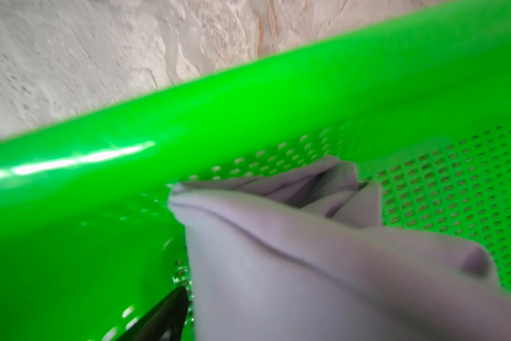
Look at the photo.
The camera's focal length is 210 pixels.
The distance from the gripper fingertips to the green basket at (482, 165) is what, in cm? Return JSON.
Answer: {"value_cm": 18.3}
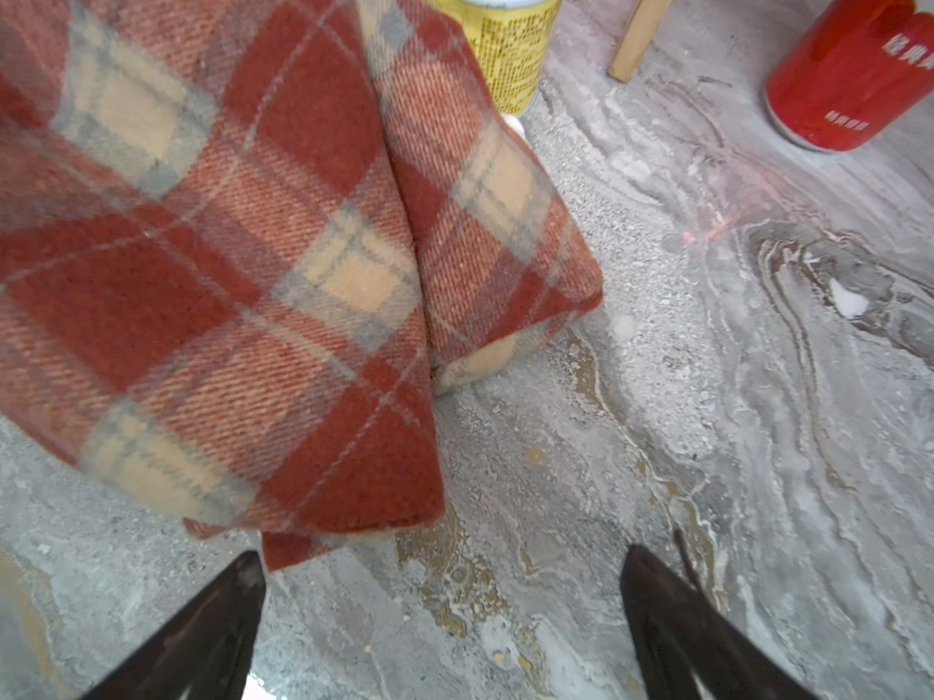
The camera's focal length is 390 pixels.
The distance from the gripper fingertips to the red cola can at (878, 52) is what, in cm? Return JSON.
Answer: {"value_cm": 28.6}
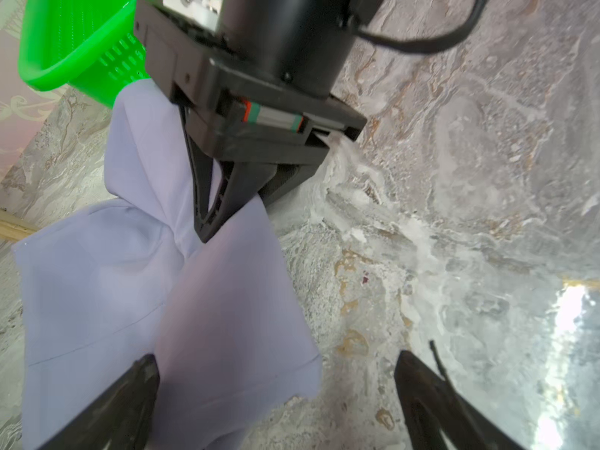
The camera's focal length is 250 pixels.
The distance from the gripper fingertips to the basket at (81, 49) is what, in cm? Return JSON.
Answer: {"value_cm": 24.0}
